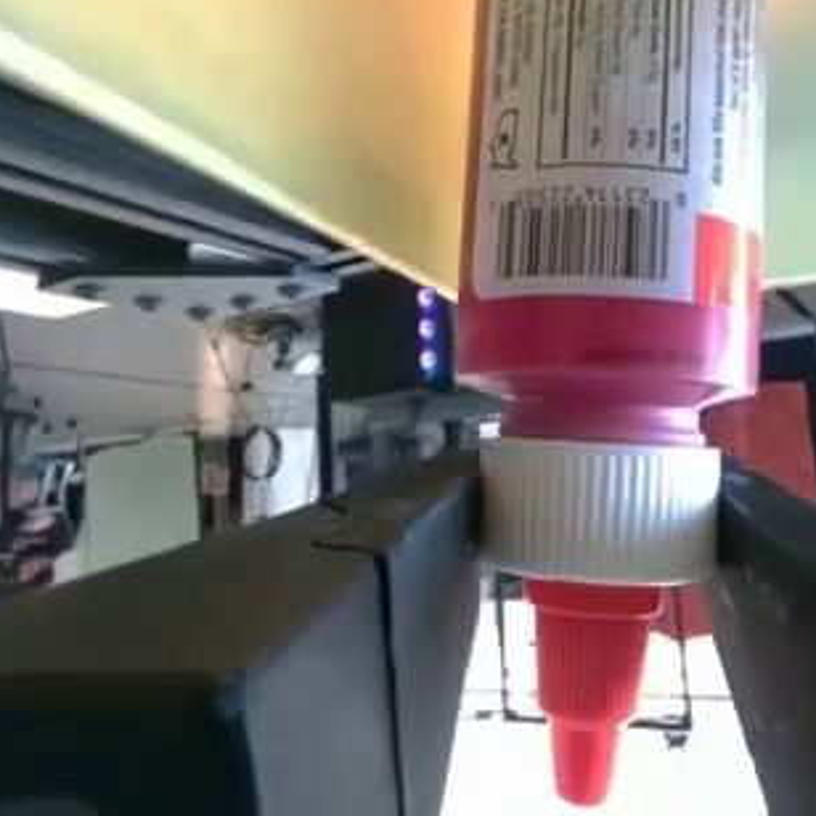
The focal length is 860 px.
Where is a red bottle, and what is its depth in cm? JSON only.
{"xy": [613, 102], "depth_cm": 9.3}
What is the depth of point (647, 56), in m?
0.093
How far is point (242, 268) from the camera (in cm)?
24.9
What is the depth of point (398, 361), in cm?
321.5
